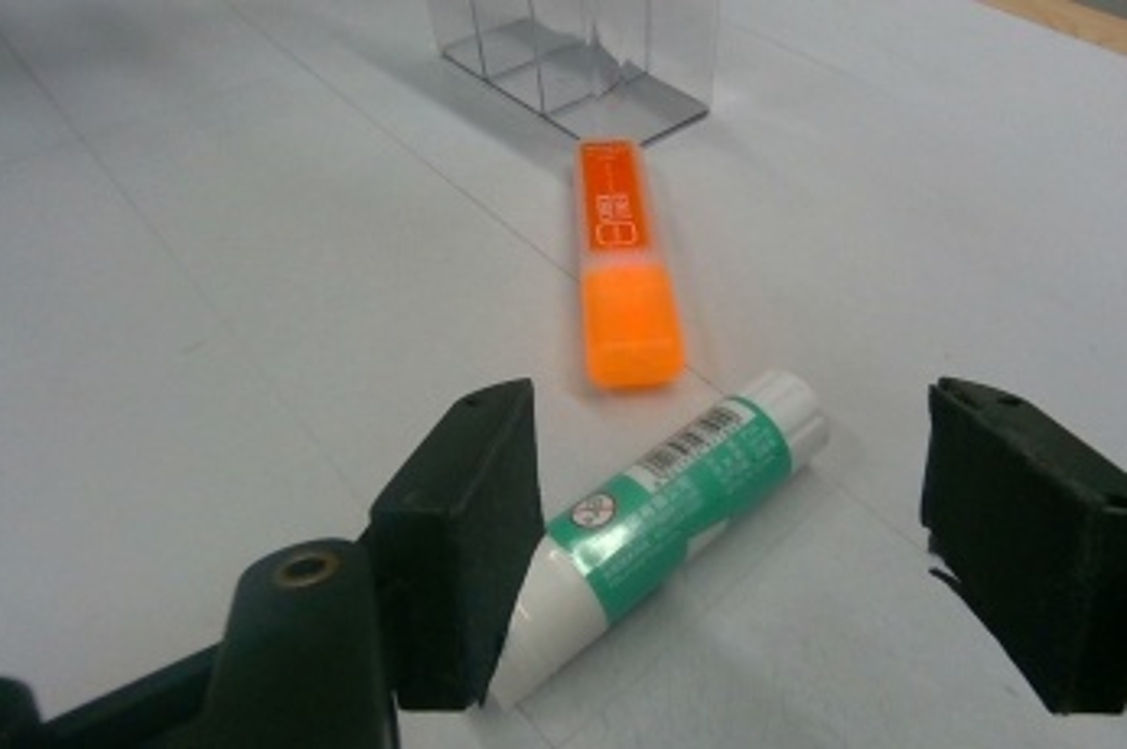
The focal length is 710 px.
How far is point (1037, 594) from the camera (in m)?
0.073
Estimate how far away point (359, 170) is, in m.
0.268
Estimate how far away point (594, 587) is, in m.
0.143
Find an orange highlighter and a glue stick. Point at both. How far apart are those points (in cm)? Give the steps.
Orange highlighter: at (633, 350), depth: about 18.7 cm
Glue stick: at (643, 522), depth: about 14.8 cm
Offset across the image: about 3.8 cm
Depth offset = 18.7 - 14.8 = 3.9 cm
Total distance = sqrt(offset across the image^2 + depth offset^2) = sqrt(3.8^2 + 3.9^2) = 5.4 cm
